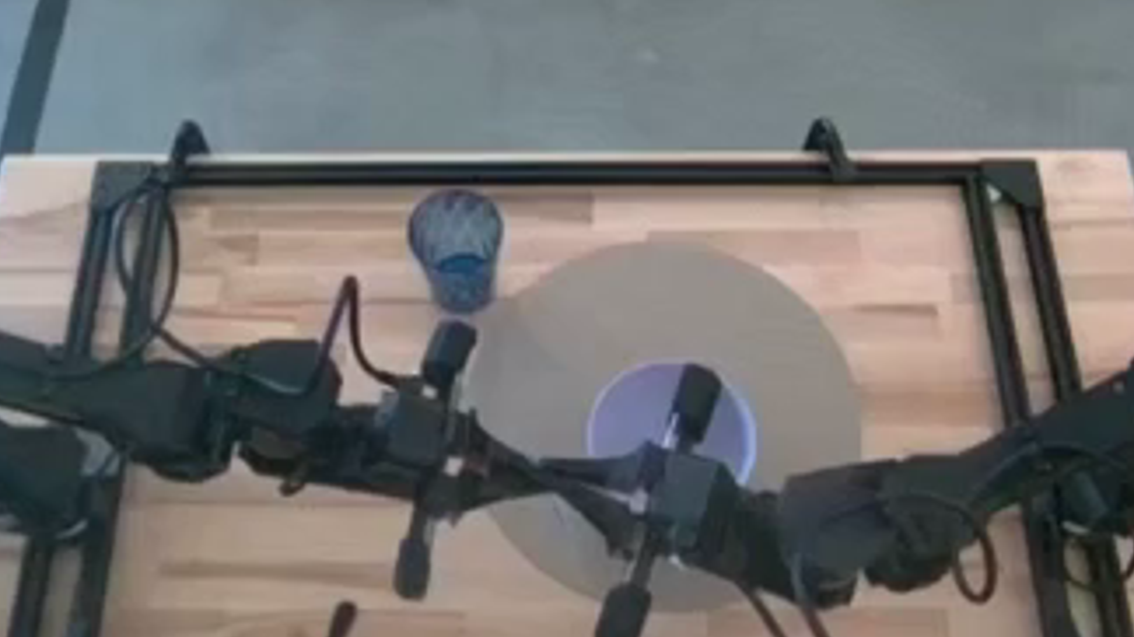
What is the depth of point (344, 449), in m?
0.732
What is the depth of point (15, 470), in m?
0.880
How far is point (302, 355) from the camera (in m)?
0.677
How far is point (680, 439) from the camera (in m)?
0.736
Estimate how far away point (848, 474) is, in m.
0.632
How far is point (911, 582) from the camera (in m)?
0.673
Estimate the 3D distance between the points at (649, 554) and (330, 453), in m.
0.217
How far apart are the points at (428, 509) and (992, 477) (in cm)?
35.6
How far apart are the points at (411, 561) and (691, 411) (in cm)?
20.3
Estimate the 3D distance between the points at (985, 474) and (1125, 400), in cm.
9.0
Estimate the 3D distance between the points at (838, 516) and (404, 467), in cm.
25.8
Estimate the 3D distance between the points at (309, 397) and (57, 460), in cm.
35.9
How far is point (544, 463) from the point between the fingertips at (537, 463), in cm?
0.8
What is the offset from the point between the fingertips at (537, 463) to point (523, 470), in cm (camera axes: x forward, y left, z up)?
1.9, 1.0, -0.7
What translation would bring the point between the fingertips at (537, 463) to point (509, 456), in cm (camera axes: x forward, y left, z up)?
1.7, 1.9, 0.3
